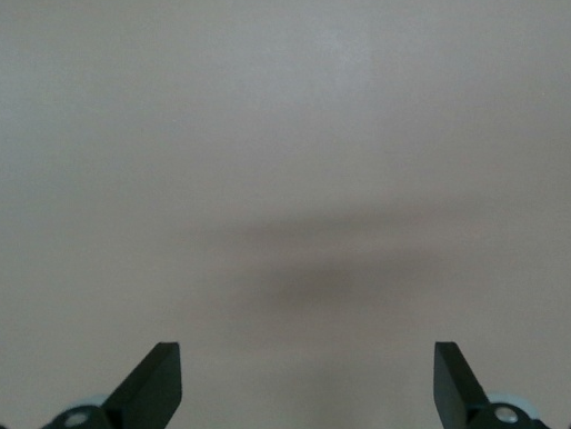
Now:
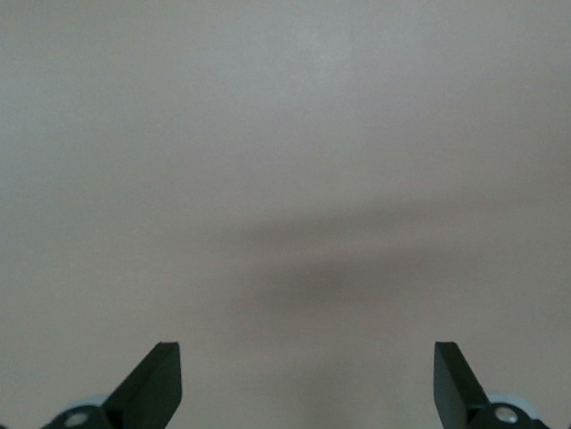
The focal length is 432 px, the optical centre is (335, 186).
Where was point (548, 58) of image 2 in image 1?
[566, 66]
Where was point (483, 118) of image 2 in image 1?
[500, 124]
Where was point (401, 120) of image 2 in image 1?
[418, 123]
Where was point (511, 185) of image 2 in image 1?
[525, 191]
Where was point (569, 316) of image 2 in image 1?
out of view
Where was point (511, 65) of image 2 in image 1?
[529, 72]
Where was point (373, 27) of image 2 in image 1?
[394, 29]
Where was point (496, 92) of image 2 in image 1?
[513, 99]
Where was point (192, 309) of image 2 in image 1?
[202, 306]
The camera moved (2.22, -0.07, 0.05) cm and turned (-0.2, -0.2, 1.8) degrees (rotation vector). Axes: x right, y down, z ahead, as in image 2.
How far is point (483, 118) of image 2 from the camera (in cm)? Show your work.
Same point in image 1: (500, 124)
Lens distortion: small
Without the rotation = (500, 124) rotated by (0.2, 0.2, -1.8) degrees = (500, 117)
Disparity in x = 500 - 483 = 17 px
Pixels from centre = 500 - 335 = 165 px
Depth = (focal length · move right - pixels from centre · move ahead) / disparity = (432 · 2.22 - 165 · 0.05) / 17 = (959.04 - 8.25) / 17 = 950.79 / 17 = 55.9 cm
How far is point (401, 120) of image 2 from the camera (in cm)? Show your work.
Same point in image 1: (418, 123)
Lens distortion: small
Without the rotation = (418, 123) rotated by (0.2, 0.2, -1.8) degrees = (418, 119)
Disparity in x = 418 - 401 = 17 px
Pixels from centre = 418 - 335 = 83 px
Depth = (focal length · move right - pixels from centre · move ahead) / disparity = (432 · 2.22 - 83 · 0.05) / 17 = (959.04 - 4.15) / 17 = 954.89 / 17 = 56.2 cm
